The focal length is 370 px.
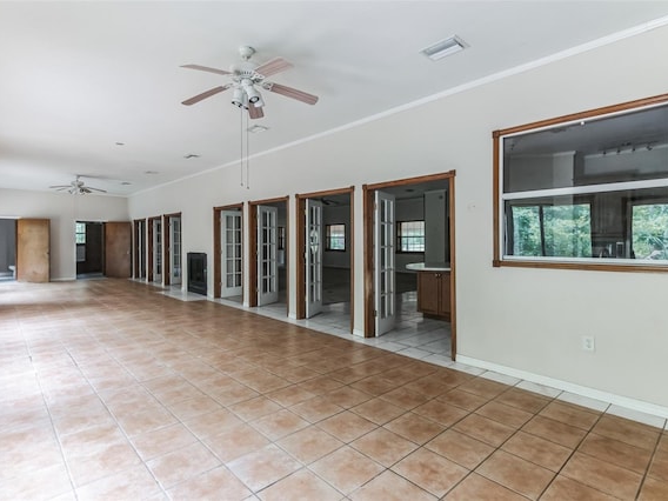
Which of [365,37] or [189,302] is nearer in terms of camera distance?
[365,37]

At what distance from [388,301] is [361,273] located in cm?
72

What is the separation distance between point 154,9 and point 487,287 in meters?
3.90

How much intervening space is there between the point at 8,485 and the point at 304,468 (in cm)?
166

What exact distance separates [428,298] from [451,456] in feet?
13.2

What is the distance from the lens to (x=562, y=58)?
3430mm

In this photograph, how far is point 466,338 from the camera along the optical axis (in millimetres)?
4183

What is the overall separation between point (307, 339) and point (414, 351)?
1509 mm

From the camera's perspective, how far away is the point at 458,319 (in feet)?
13.9

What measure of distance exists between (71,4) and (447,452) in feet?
13.5

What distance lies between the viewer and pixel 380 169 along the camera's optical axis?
5.09m

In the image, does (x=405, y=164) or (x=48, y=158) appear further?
(x=48, y=158)

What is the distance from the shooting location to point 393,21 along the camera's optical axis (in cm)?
296

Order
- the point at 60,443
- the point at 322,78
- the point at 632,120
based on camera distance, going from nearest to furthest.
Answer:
the point at 60,443 → the point at 632,120 → the point at 322,78

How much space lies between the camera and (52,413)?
9.84 feet

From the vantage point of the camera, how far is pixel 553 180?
3.57m

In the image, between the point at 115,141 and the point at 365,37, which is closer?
the point at 365,37

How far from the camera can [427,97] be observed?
4465 millimetres

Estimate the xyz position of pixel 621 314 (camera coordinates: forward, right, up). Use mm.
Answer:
(3139, 2427, -542)

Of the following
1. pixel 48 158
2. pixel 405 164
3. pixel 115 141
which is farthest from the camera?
pixel 48 158

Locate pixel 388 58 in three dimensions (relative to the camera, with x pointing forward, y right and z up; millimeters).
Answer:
(3545, 521, 1832)

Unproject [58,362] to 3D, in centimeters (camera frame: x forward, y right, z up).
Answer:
(424, -314, -128)

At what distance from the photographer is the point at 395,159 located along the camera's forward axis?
4.88m
